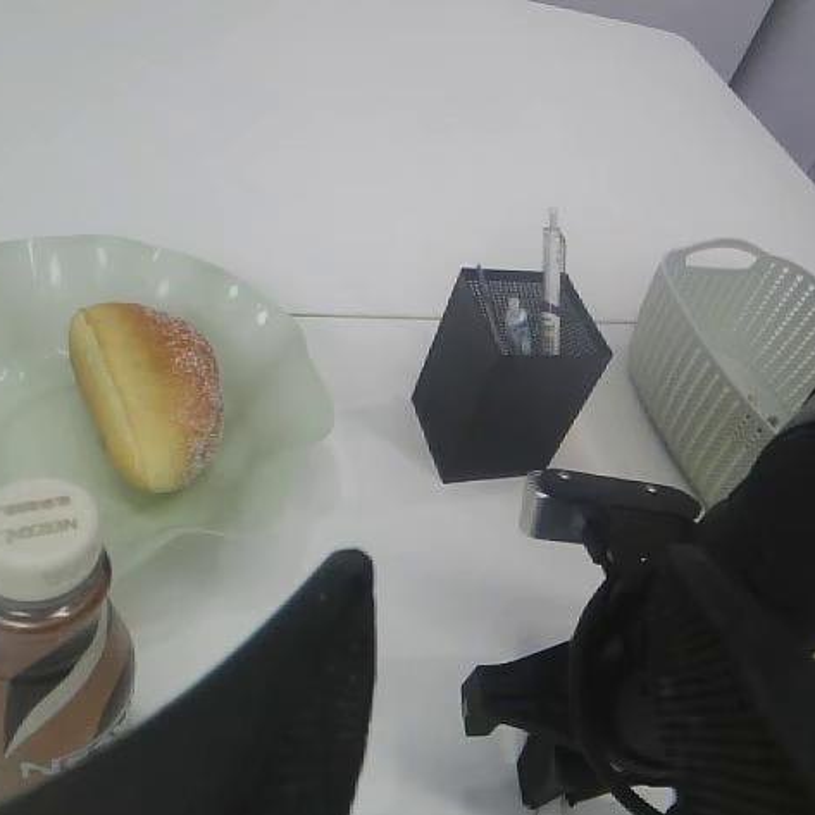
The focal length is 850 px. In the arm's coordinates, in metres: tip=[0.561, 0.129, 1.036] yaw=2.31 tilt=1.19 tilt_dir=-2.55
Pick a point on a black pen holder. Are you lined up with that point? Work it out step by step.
Black pen holder: pixel (509, 388)
Going straight down, the gripper lands: below the picture
Offset right in the picture ≈ 0.073 m
Offset up in the picture ≈ 0.257 m
Picture right, in the arm's axes = (cos(yaw), sin(yaw)) = (cos(2.31), sin(2.31)) = (-0.674, 0.739)
Picture up, in the arm's axes = (-sin(yaw), cos(yaw)) = (-0.739, -0.674)
Move = offset right * picture right + offset up * picture up = 0.073 * (-0.674, 0.739) + 0.257 * (-0.739, -0.674) = (-0.239, -0.119) m
New position = tip + move = (0.561, 0.129) + (-0.239, -0.119) = (0.322, 0.010) m
Distance to move = sqrt((-0.239)^2 + (-0.119)^2) = 0.267 m
Lined up (within 0.02 m)? 0.267 >= 0.02, so no
